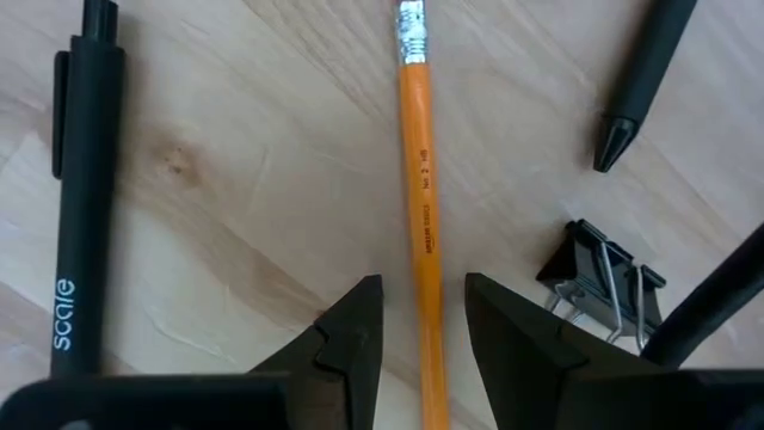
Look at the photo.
Input: How far do the fingertips need to slide left or right to match up with the black binder clip @ <602, 287>?
Output: right: 0.047 m
Input: how far the orange pencil @ <420, 215> from gripper fingers
Output: 0.022 m
